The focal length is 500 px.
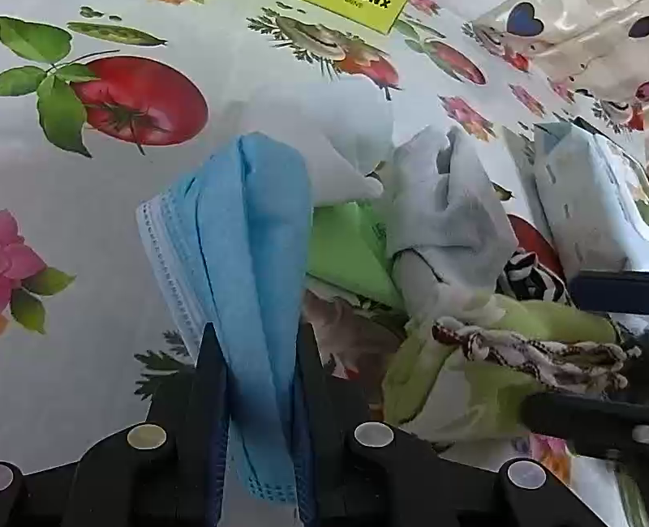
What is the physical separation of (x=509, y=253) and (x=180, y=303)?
0.152 meters

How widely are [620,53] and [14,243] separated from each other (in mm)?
701

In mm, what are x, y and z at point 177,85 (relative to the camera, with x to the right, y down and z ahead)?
(-73, -90, 232)

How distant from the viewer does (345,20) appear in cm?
38.9

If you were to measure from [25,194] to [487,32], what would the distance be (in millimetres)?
590

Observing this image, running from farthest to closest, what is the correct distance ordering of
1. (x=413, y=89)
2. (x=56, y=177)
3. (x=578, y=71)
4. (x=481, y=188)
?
(x=578, y=71)
(x=413, y=89)
(x=481, y=188)
(x=56, y=177)

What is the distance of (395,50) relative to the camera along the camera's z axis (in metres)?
0.394

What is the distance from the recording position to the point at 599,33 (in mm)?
525

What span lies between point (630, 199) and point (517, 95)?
0.264 meters

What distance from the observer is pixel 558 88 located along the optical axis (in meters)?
0.620

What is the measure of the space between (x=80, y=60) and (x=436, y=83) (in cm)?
28.5

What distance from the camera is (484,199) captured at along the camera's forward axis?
0.210 meters

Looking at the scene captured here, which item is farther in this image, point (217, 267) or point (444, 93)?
point (444, 93)

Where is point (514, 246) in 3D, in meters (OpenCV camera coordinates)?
(0.086, -0.006, 0.213)

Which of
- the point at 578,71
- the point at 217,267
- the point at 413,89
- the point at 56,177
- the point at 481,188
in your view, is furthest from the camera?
the point at 578,71

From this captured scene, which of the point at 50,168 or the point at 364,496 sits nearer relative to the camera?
the point at 364,496

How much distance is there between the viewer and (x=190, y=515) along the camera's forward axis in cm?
6.8

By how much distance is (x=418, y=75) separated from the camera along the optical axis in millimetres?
382

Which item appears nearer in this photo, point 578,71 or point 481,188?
point 481,188

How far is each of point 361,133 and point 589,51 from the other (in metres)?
0.555

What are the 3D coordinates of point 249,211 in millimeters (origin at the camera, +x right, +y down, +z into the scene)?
(-15, -10, 96)

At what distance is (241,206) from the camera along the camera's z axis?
9.4 centimetres

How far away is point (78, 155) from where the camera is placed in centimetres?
17.9
